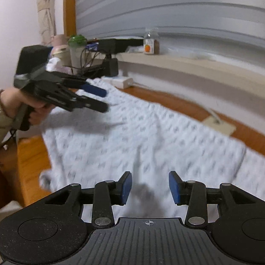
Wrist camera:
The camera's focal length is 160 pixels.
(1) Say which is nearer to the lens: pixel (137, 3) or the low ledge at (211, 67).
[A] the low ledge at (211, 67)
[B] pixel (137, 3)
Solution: A
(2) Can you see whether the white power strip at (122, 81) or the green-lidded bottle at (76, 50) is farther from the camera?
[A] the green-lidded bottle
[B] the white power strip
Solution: A
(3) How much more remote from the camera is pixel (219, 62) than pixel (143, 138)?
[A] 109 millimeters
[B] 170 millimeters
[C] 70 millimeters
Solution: A
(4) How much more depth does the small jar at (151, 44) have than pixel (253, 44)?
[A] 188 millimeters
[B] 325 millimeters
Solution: A
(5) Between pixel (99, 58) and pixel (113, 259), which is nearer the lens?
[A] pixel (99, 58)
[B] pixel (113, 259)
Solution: B
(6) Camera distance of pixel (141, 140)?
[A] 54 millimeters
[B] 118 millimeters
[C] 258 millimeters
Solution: C
